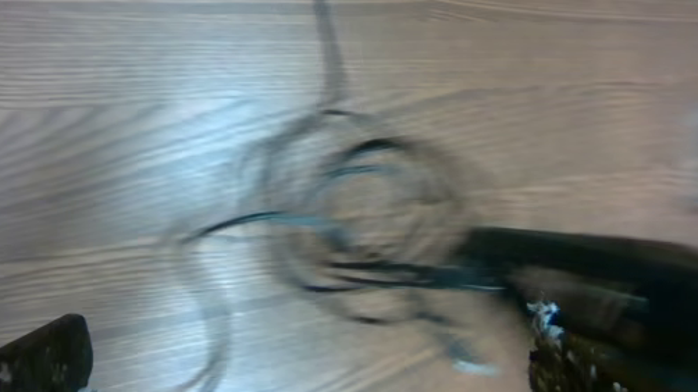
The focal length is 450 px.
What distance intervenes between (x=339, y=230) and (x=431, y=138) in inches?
5.88

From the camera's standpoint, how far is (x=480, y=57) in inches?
21.25

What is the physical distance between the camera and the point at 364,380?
484 millimetres

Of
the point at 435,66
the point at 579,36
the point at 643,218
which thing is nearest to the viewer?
the point at 435,66

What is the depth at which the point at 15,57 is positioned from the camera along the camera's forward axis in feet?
1.14

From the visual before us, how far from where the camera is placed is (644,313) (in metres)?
0.17

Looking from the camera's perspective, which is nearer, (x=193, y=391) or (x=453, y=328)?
(x=193, y=391)

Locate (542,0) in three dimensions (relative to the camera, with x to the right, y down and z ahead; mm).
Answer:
(244, -247, 579)

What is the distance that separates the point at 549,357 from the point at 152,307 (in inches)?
14.88

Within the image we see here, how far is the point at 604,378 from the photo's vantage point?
0.08 meters

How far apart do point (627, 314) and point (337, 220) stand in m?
0.32

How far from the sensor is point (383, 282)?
1.611 ft

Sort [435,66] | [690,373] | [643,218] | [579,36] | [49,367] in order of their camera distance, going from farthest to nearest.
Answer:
[643,218] → [579,36] → [435,66] → [690,373] → [49,367]

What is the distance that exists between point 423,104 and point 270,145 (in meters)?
0.18

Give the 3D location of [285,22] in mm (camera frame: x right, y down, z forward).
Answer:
(-63, -172, 442)

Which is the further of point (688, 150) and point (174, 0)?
point (688, 150)

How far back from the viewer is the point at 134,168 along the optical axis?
1.269ft

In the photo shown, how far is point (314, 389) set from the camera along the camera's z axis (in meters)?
0.46

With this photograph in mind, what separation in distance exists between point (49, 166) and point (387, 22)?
0.36m

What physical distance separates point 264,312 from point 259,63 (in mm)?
242

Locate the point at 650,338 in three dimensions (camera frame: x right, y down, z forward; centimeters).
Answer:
(10.7, 5.1, 17.0)

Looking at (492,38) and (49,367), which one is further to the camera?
(492,38)

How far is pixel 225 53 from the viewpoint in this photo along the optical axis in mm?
418
